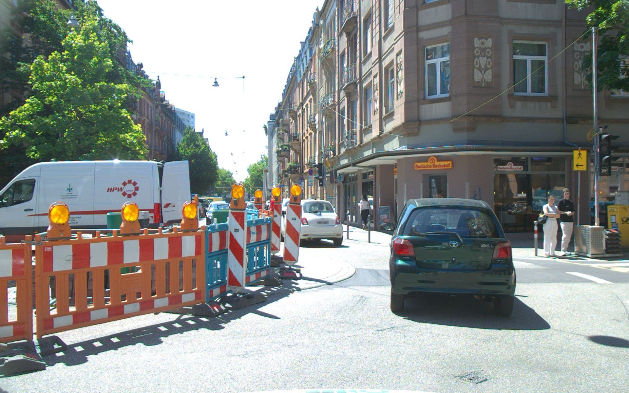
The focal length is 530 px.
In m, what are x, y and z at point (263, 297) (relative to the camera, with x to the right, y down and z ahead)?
(-0.81, 1.42, 7.59)

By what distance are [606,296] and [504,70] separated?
42.1 feet

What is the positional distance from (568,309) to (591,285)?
2.27 m

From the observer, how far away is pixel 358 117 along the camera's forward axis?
106 ft

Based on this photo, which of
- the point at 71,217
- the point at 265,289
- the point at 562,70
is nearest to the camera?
the point at 265,289

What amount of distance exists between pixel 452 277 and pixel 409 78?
16060 millimetres

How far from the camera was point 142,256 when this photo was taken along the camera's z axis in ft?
20.6

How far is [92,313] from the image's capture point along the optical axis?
5.89 m

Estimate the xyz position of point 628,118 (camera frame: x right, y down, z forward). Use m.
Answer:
(11.84, -2.76, 20.29)

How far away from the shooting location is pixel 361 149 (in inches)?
1189

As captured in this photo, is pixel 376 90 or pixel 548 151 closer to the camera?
pixel 548 151

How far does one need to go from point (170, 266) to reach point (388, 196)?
1840 cm

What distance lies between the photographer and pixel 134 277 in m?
7.85

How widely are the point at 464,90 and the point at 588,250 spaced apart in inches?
287

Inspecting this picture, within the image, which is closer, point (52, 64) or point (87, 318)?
point (87, 318)

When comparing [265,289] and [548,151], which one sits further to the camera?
[548,151]

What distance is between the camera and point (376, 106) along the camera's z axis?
1126 inches

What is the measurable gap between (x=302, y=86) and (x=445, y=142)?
47.1 m

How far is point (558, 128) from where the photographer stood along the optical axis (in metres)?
19.9

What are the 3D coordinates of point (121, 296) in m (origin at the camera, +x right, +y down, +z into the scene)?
(-2.89, 1.43, 7.73)

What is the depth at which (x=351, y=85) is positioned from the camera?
31867 mm

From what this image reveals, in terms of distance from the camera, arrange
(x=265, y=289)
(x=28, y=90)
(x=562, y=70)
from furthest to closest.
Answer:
(x=28, y=90)
(x=562, y=70)
(x=265, y=289)

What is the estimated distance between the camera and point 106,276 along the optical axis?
7872mm
